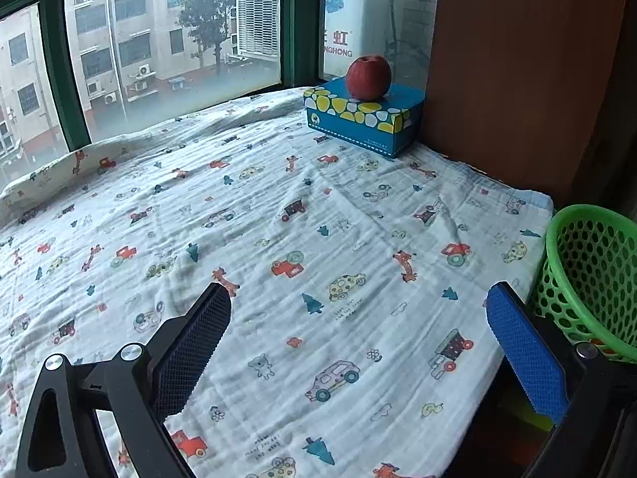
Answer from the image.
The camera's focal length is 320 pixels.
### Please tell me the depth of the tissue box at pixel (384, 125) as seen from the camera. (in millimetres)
approximately 537 mm

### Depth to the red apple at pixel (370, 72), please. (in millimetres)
approximately 538 mm

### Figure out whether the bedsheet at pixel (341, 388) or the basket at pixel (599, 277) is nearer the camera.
the bedsheet

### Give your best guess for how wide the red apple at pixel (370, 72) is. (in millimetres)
approximately 83 mm

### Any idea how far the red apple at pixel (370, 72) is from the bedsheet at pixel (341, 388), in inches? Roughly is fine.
approximately 19 in

